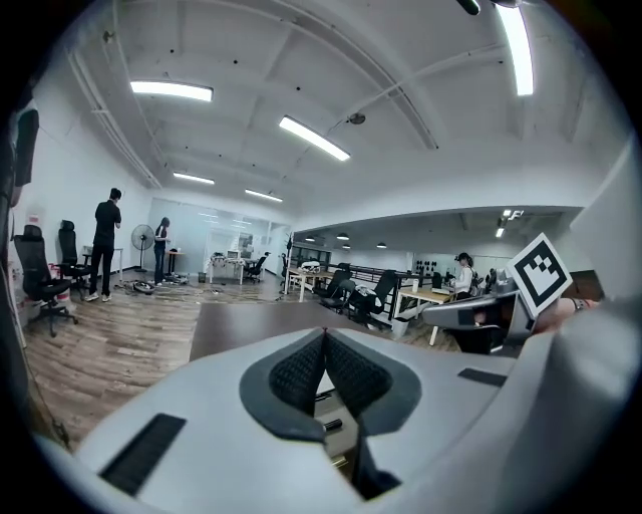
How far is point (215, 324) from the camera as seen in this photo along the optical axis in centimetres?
53.8

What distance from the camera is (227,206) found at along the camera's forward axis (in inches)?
169.36

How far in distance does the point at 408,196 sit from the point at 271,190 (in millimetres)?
4346

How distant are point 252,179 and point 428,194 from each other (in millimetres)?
4769

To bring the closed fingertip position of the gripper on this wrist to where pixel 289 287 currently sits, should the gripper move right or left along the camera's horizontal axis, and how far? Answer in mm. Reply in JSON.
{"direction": "left", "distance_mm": 1004}

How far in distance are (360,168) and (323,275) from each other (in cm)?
273.5

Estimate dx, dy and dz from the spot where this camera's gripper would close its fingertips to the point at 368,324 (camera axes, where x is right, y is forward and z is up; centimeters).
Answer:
(81.1, 233.8, -115.0)

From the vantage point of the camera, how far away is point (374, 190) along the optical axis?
2.989 metres

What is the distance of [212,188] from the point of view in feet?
12.923

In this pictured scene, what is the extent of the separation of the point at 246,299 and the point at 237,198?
340.4 cm

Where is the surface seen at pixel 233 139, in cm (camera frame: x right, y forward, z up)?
(-200.0, 262.5, 264.9)

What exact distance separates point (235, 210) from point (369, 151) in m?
4.262

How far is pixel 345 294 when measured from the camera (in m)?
2.761

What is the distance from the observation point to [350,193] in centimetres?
352.3

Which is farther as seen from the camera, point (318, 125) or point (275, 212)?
point (275, 212)

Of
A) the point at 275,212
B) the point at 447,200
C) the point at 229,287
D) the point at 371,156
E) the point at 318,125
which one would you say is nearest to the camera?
the point at 447,200

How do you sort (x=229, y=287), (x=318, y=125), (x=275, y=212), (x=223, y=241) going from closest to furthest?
(x=318, y=125) → (x=229, y=287) → (x=223, y=241) → (x=275, y=212)

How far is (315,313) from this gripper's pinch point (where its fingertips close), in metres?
0.860

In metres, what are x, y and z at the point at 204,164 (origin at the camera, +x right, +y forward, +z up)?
(-3.438, 3.359, 2.692)

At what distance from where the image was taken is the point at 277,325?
2.202 ft

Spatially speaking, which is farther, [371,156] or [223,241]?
[223,241]

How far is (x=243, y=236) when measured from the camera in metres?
4.690

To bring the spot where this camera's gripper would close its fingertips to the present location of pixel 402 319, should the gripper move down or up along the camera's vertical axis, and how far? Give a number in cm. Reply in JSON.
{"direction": "down", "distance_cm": 103.6}

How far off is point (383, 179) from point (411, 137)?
985 millimetres

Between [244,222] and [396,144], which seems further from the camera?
[244,222]

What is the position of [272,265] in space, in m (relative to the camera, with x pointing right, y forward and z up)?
(-1.830, 5.448, -0.355)

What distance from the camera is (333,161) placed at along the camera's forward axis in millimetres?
3269
